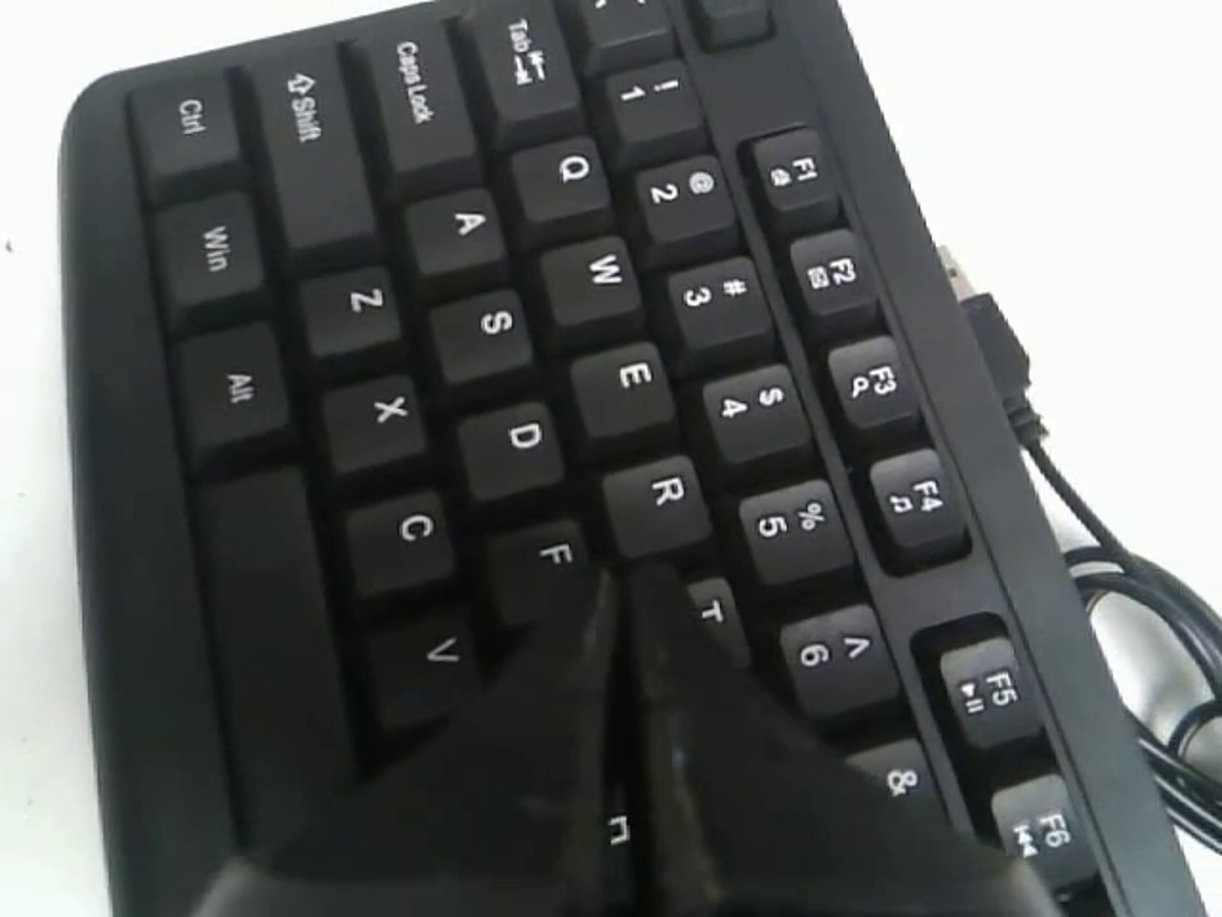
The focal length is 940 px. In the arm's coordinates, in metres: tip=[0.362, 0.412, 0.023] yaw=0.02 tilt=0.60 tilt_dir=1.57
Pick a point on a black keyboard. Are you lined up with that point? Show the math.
Black keyboard: pixel (384, 287)
Spot straight below the gripper: (618, 682)
Gap right in the picture ≈ -0.038 m
Gap up in the picture ≈ 0.060 m
Picture right, in the arm's axes = (cos(yaw), sin(yaw)) = (cos(0.02), sin(0.02)) = (1.000, 0.020)
Picture up, in the arm's axes = (-sin(yaw), cos(yaw)) = (-0.020, 1.000)
Move = gap right × picture right + gap up × picture up = -0.038 × (1.000, 0.020) + 0.060 × (-0.020, 1.000) = (-0.039, 0.059) m
Goal = tip + move = (0.362, 0.412) + (-0.039, 0.059) = (0.323, 0.471) m
Distance to move = √((-0.039)² + 0.059²) = 0.071 m
Lined up (within 0.02 m)? 0.071 ≥ 0.02, so no
